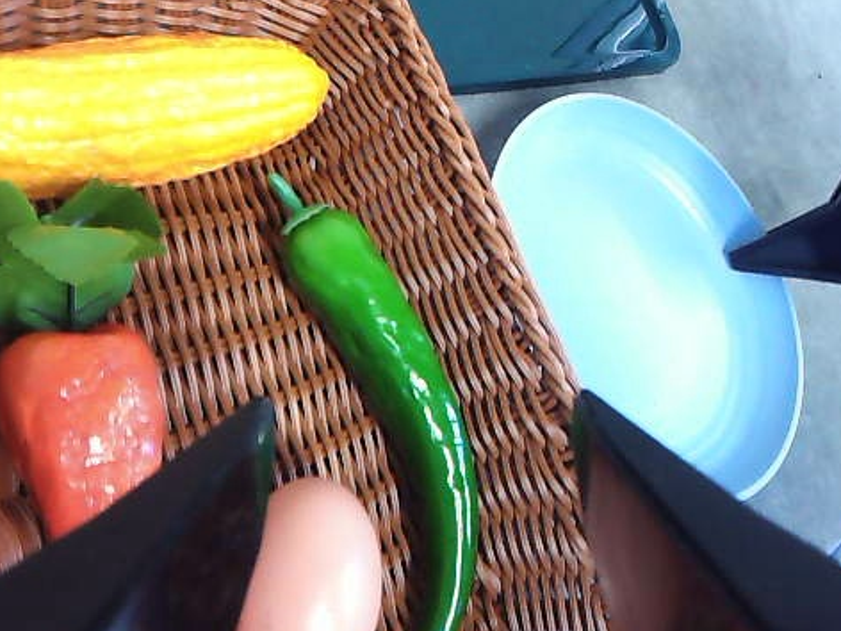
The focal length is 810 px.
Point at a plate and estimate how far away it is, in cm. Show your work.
Pixel: (628, 216)
Edges: (576, 94), (755, 492)
Size in the image = √((755 - 576)² + (492 - 94)²) = 436 px
Physical size ≈ 21.2 cm
Depth = focal length × physical size / size in the image = 810 × 21.2 / 436 = 39.4 cm
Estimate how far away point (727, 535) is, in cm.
8.4
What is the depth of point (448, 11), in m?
0.409
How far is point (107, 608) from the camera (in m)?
0.072
